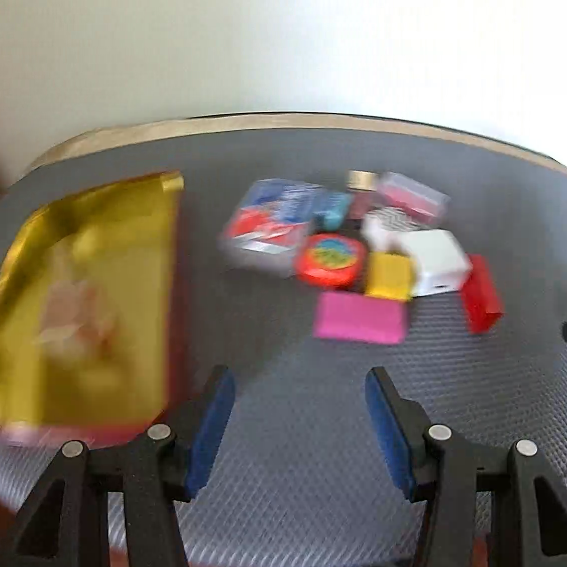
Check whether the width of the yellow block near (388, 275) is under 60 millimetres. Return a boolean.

True

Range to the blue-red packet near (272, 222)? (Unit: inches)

10.5

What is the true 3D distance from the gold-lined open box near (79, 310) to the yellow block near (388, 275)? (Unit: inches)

10.0

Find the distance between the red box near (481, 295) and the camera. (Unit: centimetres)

22.9

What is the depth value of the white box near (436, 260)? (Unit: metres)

0.246

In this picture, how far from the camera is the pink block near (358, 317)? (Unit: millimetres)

232

